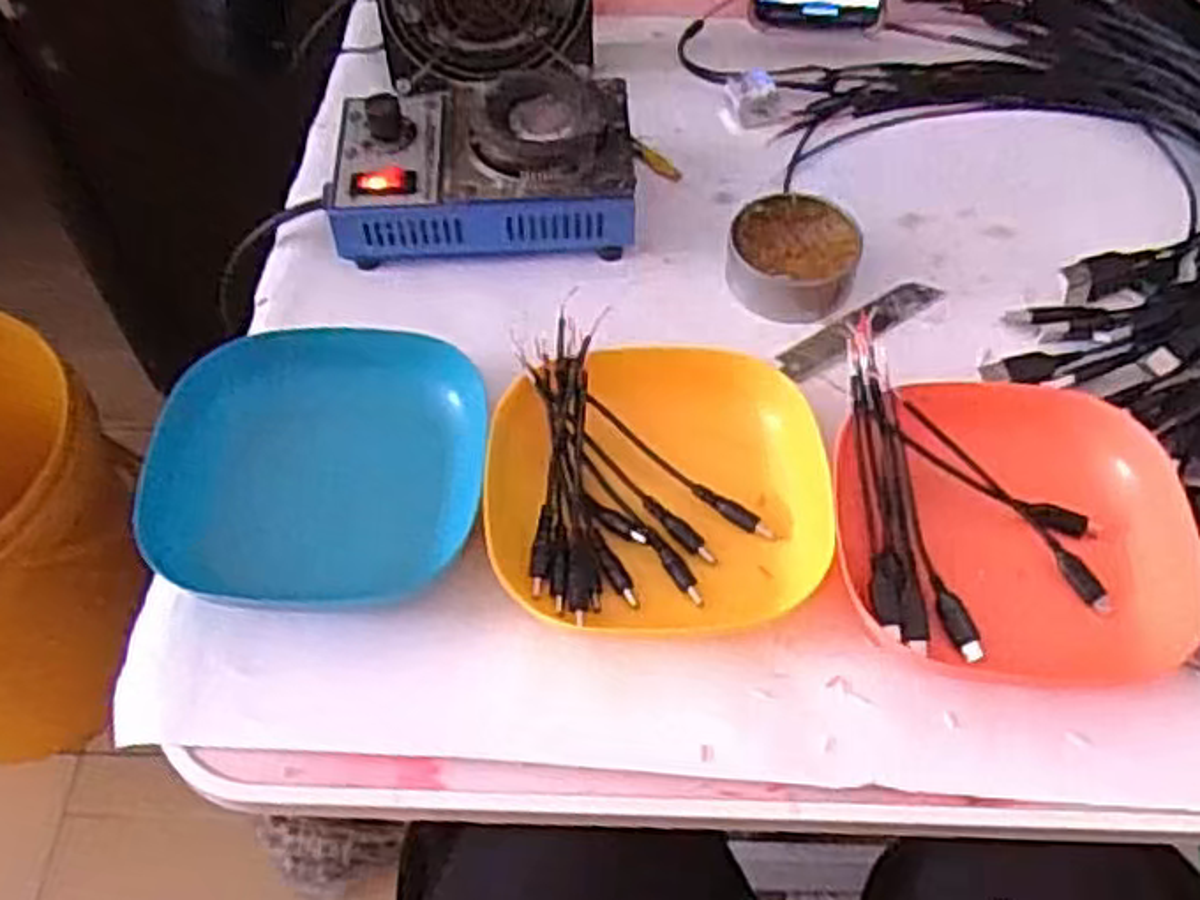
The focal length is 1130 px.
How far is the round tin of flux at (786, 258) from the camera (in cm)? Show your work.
Endpoints: (726, 258), (861, 258)
True size ≈ 6.8 cm
Apparent size = 861 − 726 = 135 px
Depth = focal length × true size ÷ apparent size = 1130 × 6.8 ÷ 135 = 56.9 cm
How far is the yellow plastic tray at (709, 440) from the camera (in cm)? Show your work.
Endpoints: (482, 489), (832, 489)
True size ≈ 14.8 cm
Apparent size = 832 − 482 = 350 px
Depth = focal length × true size ÷ apparent size = 1130 × 14.8 ÷ 350 = 47.8 cm
